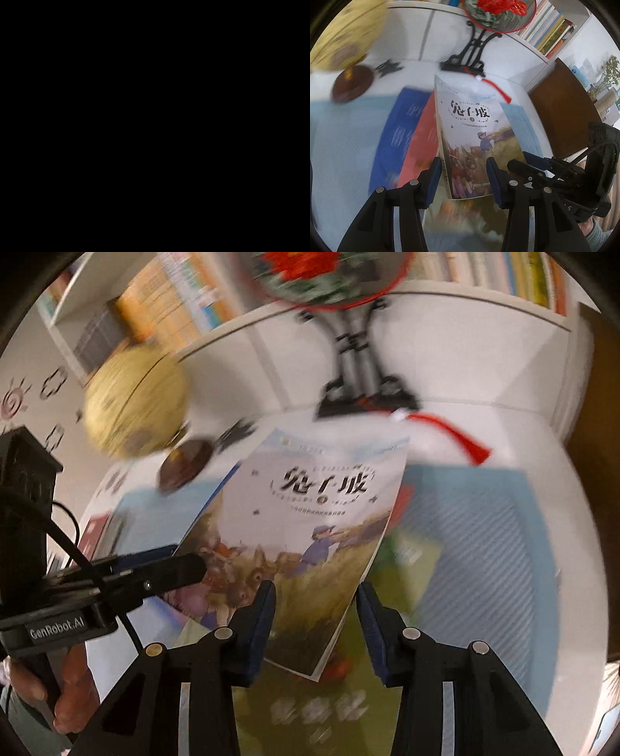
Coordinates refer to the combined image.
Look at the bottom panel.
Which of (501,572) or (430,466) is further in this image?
(430,466)

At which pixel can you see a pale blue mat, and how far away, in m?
(484, 543), 0.167 m

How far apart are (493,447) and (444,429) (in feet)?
0.225

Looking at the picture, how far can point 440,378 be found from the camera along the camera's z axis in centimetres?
25.2

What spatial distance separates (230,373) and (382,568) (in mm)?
378

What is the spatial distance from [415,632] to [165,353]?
426 millimetres

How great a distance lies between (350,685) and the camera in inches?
5.50

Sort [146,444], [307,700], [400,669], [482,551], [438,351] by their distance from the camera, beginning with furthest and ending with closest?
[146,444] > [438,351] > [482,551] > [307,700] > [400,669]

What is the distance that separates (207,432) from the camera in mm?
441

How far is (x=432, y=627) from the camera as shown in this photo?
151 mm

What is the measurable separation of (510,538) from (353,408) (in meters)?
0.261

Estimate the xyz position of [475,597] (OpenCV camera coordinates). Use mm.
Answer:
(127, 55, 149)

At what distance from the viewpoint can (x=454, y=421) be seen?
25.6 cm

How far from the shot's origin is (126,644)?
22.2 centimetres

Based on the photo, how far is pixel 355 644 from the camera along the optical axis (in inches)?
6.09

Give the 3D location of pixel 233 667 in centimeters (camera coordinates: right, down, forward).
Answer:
(-2.6, 4.5, 6.5)

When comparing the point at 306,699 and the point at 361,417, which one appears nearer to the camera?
the point at 306,699

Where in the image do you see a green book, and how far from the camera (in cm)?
[317, 710], 13.6 cm

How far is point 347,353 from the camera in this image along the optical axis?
0.243 meters
